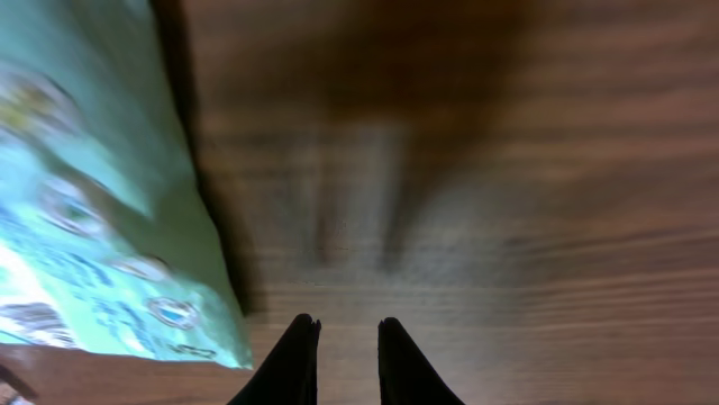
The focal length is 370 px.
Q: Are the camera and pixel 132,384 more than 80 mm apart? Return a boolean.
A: True
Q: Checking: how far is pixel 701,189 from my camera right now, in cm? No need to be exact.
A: 8 cm.
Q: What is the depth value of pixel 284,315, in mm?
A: 123 mm.
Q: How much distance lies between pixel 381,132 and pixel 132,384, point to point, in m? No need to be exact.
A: 0.17 m.
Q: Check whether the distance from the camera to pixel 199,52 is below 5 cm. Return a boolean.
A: False
